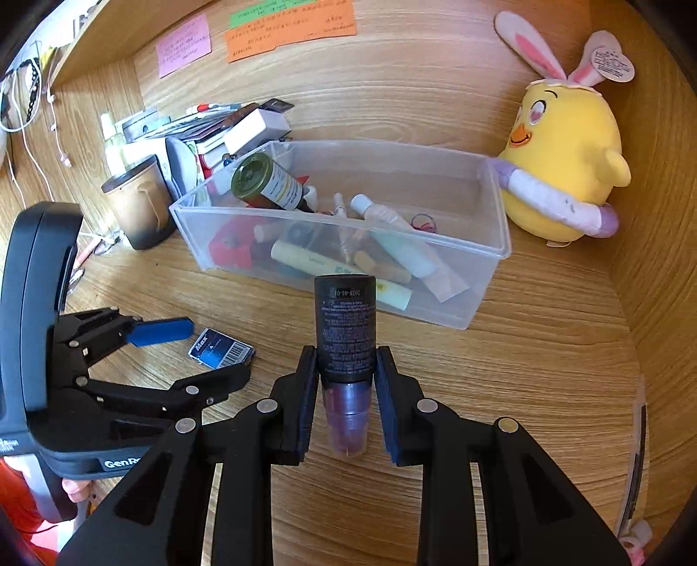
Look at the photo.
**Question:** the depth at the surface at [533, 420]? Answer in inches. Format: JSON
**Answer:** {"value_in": 4.6}

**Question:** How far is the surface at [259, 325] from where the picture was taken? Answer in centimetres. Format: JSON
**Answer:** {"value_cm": 19.4}

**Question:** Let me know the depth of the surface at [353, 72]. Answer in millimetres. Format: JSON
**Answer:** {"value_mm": 269}

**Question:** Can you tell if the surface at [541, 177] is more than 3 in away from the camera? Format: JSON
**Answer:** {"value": true}

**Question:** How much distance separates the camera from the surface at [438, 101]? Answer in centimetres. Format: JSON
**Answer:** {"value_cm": 26.6}

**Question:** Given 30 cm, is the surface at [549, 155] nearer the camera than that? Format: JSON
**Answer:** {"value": true}

